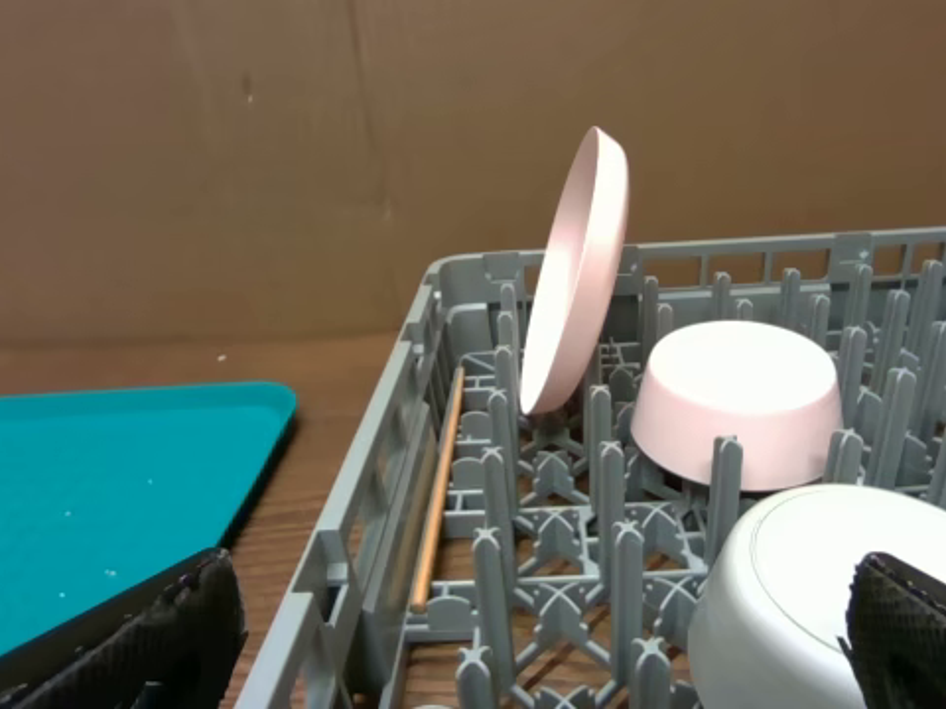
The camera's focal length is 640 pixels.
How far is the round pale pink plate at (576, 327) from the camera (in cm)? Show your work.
True size ≈ 15.0 cm
Opposite edges: (544, 411), (612, 138)
Apparent size = √((612 - 544)² + (411 - 138)²) = 281 px
Depth = focal length · true size / apparent size = 640 · 15.0 / 281 = 34.2 cm
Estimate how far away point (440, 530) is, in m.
0.352
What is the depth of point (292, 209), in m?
0.591
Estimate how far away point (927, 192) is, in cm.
58.6
